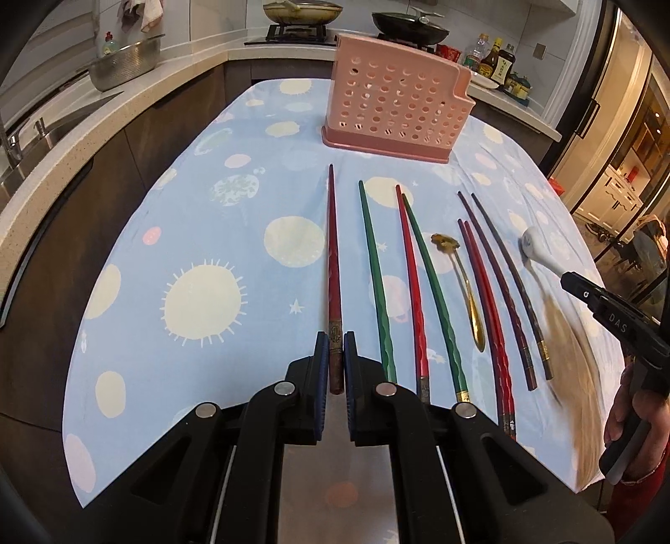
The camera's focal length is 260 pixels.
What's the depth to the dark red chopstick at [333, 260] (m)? 0.196
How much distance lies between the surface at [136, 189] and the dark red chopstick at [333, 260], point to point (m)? 0.474
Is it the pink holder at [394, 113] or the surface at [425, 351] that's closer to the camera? surface at [425, 351]
